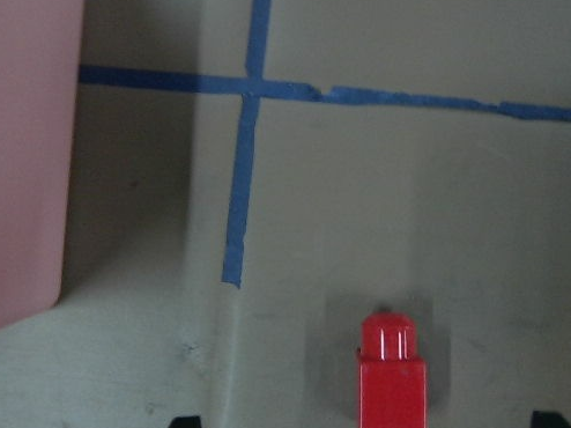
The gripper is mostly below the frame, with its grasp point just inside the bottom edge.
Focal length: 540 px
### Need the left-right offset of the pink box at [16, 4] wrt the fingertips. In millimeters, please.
135 mm to the left

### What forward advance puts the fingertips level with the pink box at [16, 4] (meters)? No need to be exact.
~0.07 m

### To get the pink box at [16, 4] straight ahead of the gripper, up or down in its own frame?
up

